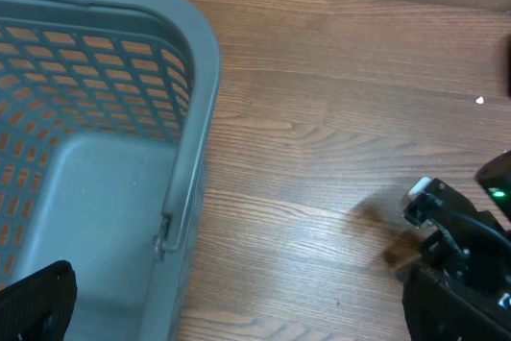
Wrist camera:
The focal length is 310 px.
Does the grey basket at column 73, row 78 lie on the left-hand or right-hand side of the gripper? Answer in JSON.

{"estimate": "left"}

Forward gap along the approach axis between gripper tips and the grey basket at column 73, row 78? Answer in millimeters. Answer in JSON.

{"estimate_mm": 262}

